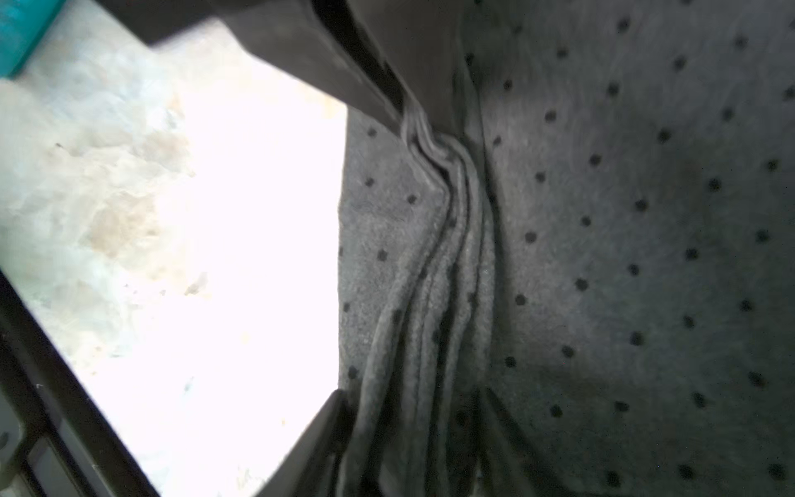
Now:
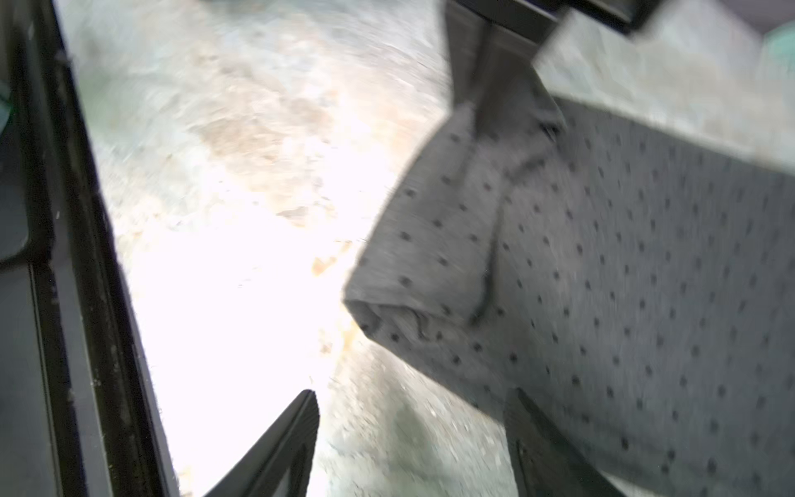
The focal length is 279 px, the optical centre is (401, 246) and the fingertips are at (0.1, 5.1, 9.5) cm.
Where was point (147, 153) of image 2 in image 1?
[63, 290]
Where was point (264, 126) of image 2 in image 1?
[132, 196]
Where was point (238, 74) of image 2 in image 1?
[85, 147]
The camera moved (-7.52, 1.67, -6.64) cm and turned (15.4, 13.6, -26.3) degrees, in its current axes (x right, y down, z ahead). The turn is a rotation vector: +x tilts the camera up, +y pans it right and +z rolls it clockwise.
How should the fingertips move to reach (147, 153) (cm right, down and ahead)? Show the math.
Same point in image 1: (63, 290)
Lens distortion: small
With the camera's turn undone = (63, 290) rotated by (-15.4, -13.6, 26.3) degrees = (-166, 155)
Shift in x = -166 - 147 = -313 px
Pixels from centre = -166 - 401 = -567 px
Depth = (focal length · move right - pixels from centre · move ahead) / shift = (279 · (-7.52) - (-567) · (-6.64)) / (-313) = (-2098.08 - 3764.88) / (-313) = -5862.96 / (-313) = 18.7 cm
Right of the camera ≈ -17.2 cm
Down from the camera ≈ -5.9 cm
Offset = (right, down, depth) - fingertips = (-17.2, -5.9, 18.7) - (0.1, 5.1, 9.5) = (-17.3, -11.0, 9.2) cm
Would the fingertips close on that exact spot? no
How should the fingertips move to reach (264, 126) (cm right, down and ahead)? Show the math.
Same point in image 1: (132, 196)
Lens distortion: small
With the camera's turn undone = (132, 196) rotated by (-15.4, -13.6, 26.3) degrees = (49, 112)
Shift in x = 49 - 264 = -215 px
Pixels from centre = 49 - 401 = -352 px
Depth = (focal length · move right - pixels from centre · move ahead) / shift = (279 · (-7.52) - (-352) · (-6.64)) / (-215) = (-2098.08 - 2337.28) / (-215) = -4435.36 / (-215) = 20.6 cm
Right of the camera ≈ -10.2 cm
Down from the camera ≈ -8.3 cm
Offset = (right, down, depth) - fingertips = (-10.2, -8.3, 20.6) - (0.1, 5.1, 9.5) = (-10.3, -13.4, 11.1) cm
Would the fingertips close on that exact spot? no
